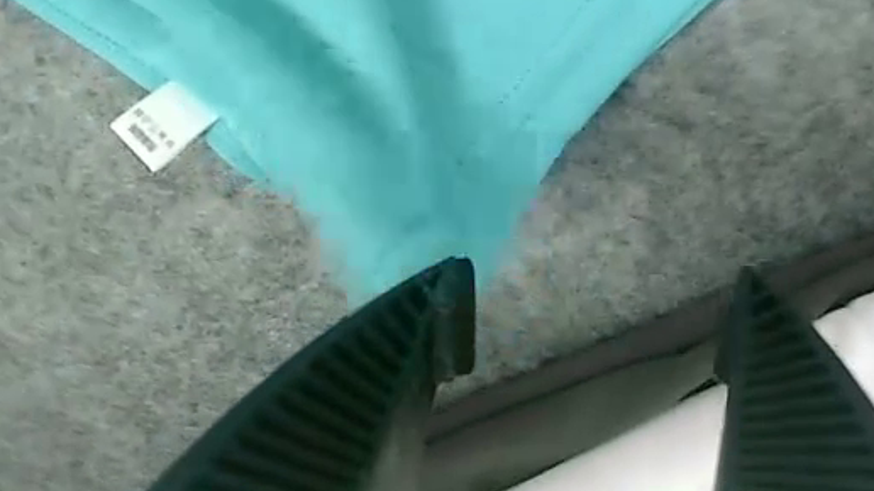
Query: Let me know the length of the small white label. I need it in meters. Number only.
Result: 0.021
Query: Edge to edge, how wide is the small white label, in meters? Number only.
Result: 0.015
